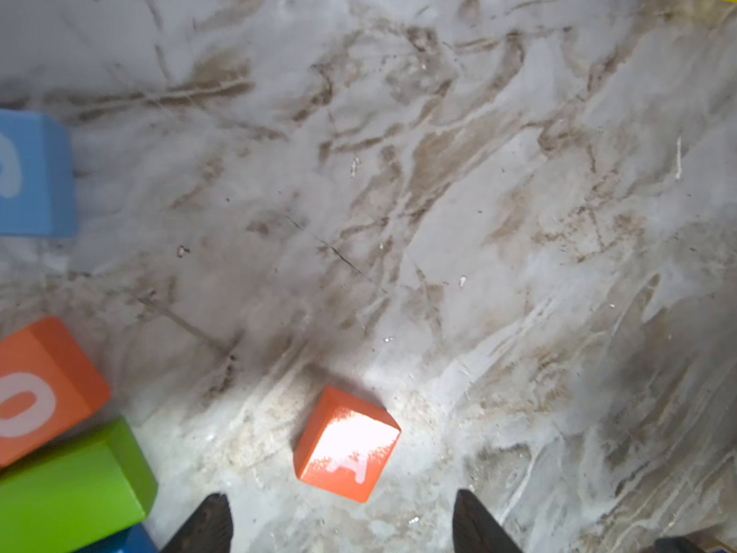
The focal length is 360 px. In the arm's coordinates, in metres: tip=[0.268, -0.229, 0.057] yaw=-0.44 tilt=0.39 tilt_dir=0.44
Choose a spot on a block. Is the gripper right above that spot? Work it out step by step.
Block: pixel (346, 444)
Going straight down, the gripper lands at: (318, 443)
Gap right in the picture ~ 0.011 m
Gap up in the picture ~ -0.002 m
Picture right, in the arm's axes = (cos(yaw), sin(yaw)) = (cos(-0.44), sin(-0.44)) = (0.905, -0.426)
Picture up, in the arm's axes = (-sin(yaw), cos(yaw)) = (0.426, 0.905)
Move = gap right * picture right + gap up * picture up = 0.011 * (0.905, -0.426) + (-0.002) * (0.426, 0.905) = (0.009, -0.006) m
Goal = tip + move = (0.268, -0.229) + (0.009, -0.006) = (0.277, -0.235) m
Length of the move = sqrt(0.009**2 + (-0.006)**2) = 0.011 m
Lined up (within 0.02 m)? 0.011 < 0.02, so yes
